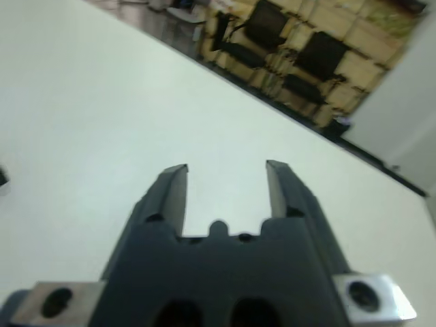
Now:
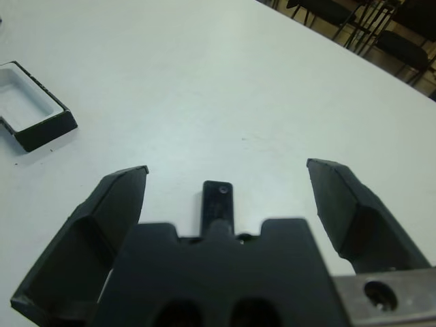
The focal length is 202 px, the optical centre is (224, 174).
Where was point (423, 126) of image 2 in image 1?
[311, 154]
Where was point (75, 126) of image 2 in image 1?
[6, 180]
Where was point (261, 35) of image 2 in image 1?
[186, 84]
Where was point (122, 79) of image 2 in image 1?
[53, 129]
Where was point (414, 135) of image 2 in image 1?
[305, 161]
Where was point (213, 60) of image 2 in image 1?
[144, 108]
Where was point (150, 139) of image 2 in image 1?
[87, 186]
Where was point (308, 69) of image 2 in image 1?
[226, 114]
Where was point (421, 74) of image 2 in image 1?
[318, 107]
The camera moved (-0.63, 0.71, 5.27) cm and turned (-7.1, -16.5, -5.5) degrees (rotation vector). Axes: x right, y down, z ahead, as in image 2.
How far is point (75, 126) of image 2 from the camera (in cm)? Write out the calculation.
Match in image 1: (6, 180)
Lens distortion: too large to triangulate
Depth ≈ 19.9 cm
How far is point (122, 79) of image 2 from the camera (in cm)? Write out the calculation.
Match in image 1: (53, 129)
Lens distortion: small
With the camera's turn undone = (53, 129) rotated by (7.1, 16.5, 5.5) degrees = (136, 100)
Shift in y = 100 - 79 = 21 px
Pixels from centre = 100 - 174 = -74 px
Depth = (focal length * move down - pixels from centre * move ahead) / shift = (202 * 0.71 - (-74) * 5.27) / 21 = (143.42 - (-389.98)) / 21 = 533.4 / 21 = 25.4 cm
